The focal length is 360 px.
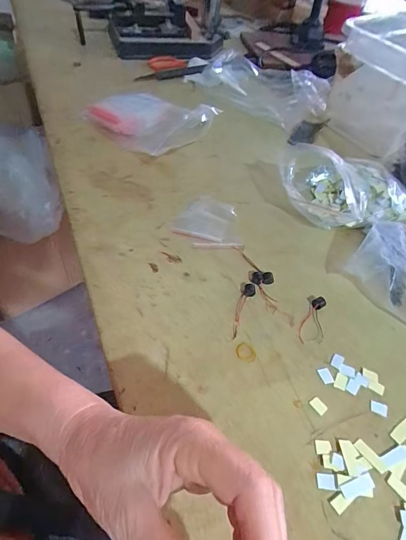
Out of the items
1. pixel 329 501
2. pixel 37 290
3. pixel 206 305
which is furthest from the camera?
pixel 37 290

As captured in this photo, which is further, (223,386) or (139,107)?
(139,107)

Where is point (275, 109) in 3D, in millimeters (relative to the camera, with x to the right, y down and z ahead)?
(143, -318, 706)

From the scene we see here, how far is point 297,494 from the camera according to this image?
26.9cm

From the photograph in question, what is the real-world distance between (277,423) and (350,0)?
1.470 m

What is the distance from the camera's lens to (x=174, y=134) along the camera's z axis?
527 millimetres

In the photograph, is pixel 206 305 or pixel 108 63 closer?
pixel 206 305

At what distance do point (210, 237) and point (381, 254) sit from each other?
0.192 meters

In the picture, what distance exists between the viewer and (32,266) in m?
1.101

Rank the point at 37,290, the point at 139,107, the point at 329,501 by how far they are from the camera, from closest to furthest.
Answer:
the point at 329,501 → the point at 139,107 → the point at 37,290

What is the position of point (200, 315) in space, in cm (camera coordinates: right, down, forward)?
(-0.3, 4.7, 36.5)

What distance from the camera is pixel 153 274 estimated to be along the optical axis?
1.284 ft

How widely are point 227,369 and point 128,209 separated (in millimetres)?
247

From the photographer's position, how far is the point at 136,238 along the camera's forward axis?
42.7cm

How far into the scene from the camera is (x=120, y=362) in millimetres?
318

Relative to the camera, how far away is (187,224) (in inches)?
17.52

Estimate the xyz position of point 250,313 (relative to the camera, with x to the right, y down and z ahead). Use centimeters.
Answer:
(5.0, 4.6, 37.1)

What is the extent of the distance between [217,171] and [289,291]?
0.233 meters

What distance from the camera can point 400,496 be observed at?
27.7 cm

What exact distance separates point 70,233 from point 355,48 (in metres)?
0.828

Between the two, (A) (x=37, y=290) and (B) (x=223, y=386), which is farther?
(A) (x=37, y=290)

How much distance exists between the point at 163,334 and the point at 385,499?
22.3cm

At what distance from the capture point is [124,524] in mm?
170
